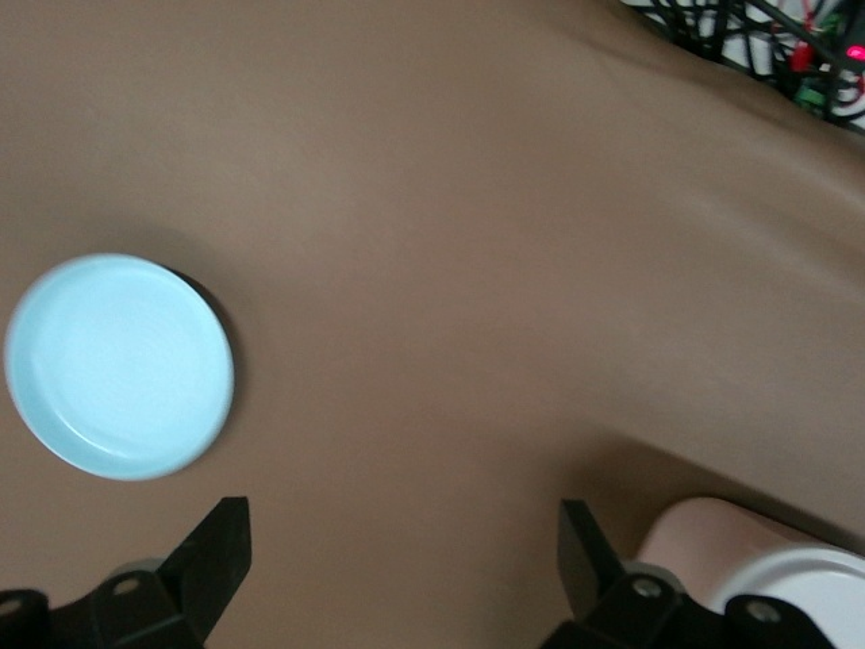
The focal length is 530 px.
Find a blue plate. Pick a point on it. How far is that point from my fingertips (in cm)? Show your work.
Where the fingertips would meet: pixel (403, 528), depth ≈ 16.4 cm
Blue plate: pixel (122, 371), depth ≈ 44.1 cm
Forward = object depth − fingertip depth = 44.1 − 16.4 = 27.7 cm
Right of the fingertips ≈ -25.7 cm
Down from the fingertips ≈ -2.8 cm
Distance = √(forward² + right² + down²) = √(27.7² + (-25.7)² + (-2.8)²) = 37.9 cm
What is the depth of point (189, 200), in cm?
43.1
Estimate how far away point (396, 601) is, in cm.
46.6
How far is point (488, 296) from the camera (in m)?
0.437
